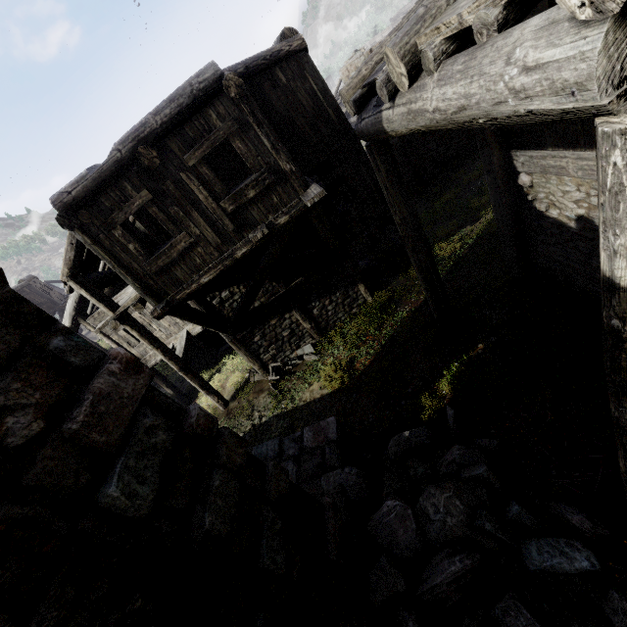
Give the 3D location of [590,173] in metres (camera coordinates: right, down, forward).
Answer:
(3.88, -1.96, 4.39)

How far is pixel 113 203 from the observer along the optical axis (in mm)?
6754

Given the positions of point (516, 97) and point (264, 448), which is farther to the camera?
point (264, 448)

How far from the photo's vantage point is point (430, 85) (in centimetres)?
291

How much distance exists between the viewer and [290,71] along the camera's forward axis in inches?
328

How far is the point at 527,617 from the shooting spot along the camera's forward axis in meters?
3.28

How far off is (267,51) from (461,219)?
8576 millimetres

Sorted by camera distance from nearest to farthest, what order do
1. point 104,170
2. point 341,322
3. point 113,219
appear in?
point 104,170
point 113,219
point 341,322

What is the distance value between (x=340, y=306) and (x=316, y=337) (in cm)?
149

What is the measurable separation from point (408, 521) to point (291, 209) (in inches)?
257

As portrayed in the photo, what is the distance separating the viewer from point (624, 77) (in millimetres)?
1526

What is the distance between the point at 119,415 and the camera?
2.29 metres

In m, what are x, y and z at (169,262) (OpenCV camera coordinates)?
(-3.41, -1.22, 7.45)

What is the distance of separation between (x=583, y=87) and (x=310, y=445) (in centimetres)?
676

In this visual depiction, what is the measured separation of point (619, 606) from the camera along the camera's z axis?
3.38 m

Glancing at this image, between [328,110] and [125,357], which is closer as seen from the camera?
[125,357]

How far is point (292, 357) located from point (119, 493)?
10043 millimetres

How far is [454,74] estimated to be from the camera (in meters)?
2.55

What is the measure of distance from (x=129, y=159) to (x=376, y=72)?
16.6ft

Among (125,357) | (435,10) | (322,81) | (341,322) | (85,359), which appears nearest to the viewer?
(85,359)

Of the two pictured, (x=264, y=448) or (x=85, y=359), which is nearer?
(x=85, y=359)

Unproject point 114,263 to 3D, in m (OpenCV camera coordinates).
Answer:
(-4.58, -1.16, 7.20)

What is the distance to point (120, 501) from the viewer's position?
203 cm
